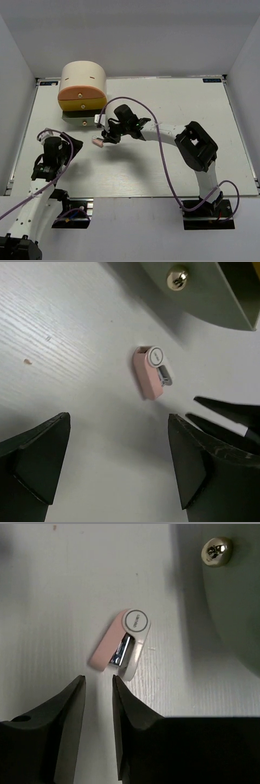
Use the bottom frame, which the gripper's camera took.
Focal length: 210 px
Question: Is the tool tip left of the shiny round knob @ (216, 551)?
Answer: Yes

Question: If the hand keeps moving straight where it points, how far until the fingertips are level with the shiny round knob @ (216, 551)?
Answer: 3.4 in

